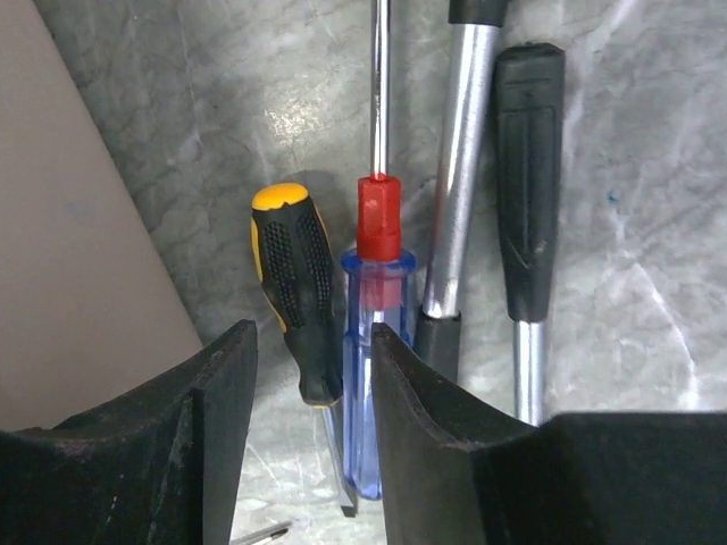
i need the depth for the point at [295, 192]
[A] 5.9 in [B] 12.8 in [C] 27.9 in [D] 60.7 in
[A] 5.9 in
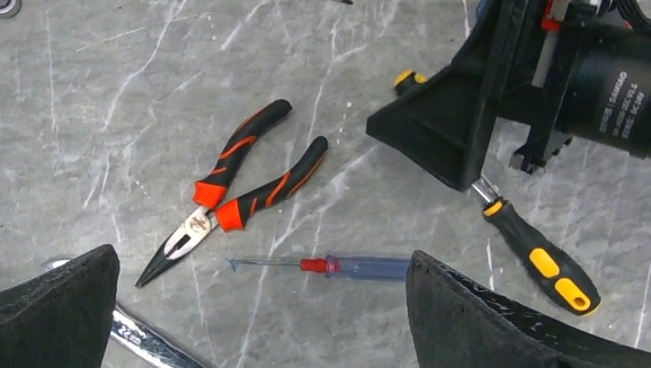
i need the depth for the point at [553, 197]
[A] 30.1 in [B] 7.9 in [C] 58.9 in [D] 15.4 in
[D] 15.4 in
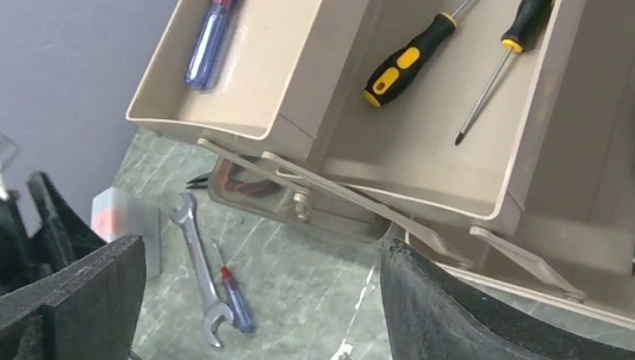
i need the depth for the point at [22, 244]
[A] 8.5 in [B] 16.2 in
[B] 16.2 in
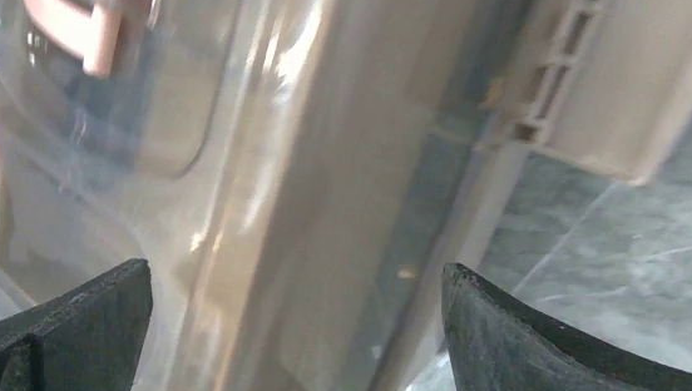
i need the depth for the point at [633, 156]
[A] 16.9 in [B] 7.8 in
[B] 7.8 in
